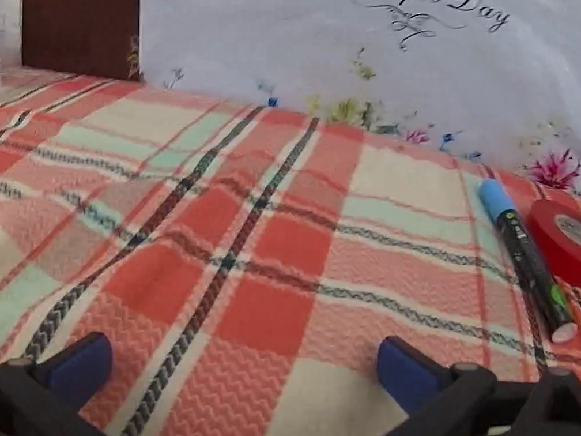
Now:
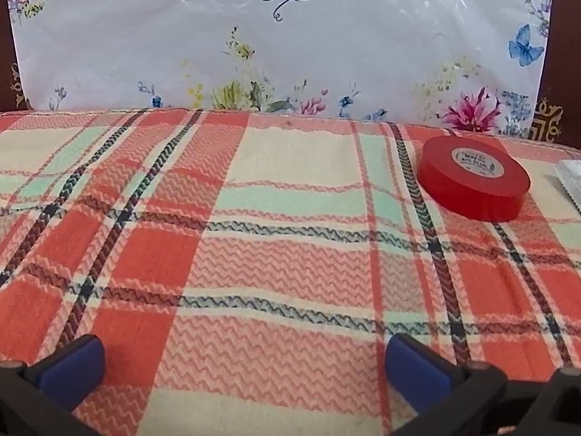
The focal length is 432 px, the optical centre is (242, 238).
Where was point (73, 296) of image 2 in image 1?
[214, 267]
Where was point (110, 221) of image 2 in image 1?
[248, 205]
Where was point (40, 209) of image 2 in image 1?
[176, 181]
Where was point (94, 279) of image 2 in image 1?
[235, 255]
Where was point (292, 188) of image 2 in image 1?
[408, 208]
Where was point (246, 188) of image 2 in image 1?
[368, 200]
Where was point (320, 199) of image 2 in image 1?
[433, 222]
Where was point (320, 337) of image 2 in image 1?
[436, 338]
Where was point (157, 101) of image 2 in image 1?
[273, 101]
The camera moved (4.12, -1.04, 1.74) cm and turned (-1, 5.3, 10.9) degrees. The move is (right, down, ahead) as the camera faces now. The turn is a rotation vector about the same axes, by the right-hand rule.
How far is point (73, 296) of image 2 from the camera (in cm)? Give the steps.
Match in image 1: (214, 267)
Lens distortion: too large to triangulate
Estimated depth ≈ 15.7 cm
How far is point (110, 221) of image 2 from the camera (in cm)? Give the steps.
Match in image 1: (248, 205)
Lens distortion: small
Without the rotation = (248, 205) rotated by (1, -5.3, -10.9) degrees = (201, 201)
Shift in x = 201 - 110 = 91 px
Pixels from centre = 201 - 242 = -41 px
Depth = (focal length * move right - pixels from centre * move ahead) / shift = (432 * 4.12 - (-41) * 1.74) / 91 = (1779.84 - (-71.34)) / 91 = 1851.18 / 91 = 20.3 cm
